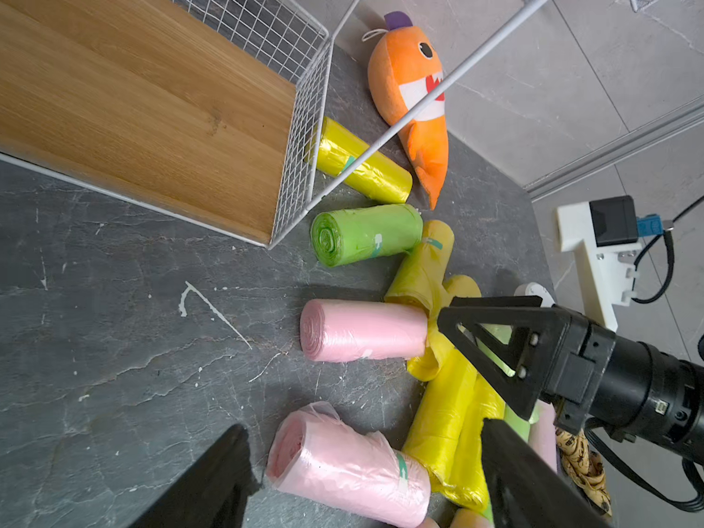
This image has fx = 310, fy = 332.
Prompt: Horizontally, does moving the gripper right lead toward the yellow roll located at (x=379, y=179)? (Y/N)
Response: Y.

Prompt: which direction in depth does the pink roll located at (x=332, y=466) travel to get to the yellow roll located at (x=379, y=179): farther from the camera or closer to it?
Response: Farther.

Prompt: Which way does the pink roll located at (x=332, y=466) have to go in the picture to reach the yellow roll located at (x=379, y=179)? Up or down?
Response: Up.

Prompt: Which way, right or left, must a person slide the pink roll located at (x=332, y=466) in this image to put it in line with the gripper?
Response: Right.

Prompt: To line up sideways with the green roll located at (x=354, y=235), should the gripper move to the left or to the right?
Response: Left.

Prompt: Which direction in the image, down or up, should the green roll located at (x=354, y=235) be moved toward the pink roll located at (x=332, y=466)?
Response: Down.

